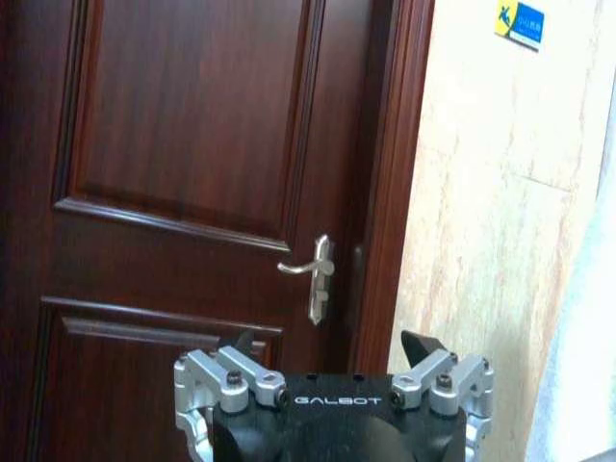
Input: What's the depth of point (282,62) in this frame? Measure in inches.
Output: Around 26.3 inches.
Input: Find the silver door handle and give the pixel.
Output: (317,275)
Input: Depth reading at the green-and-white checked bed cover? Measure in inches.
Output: The camera can't see the green-and-white checked bed cover from here.
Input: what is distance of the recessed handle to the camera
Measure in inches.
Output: I don't see any recessed handle in this image.
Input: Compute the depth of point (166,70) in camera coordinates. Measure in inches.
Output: 24.2 inches.
